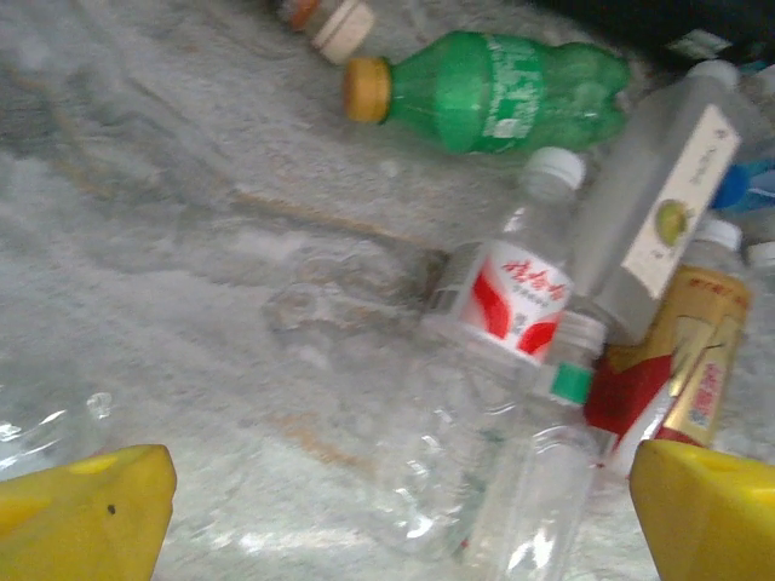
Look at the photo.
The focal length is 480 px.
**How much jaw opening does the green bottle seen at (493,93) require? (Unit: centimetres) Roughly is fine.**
6 cm

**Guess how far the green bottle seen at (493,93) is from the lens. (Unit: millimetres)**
230 mm

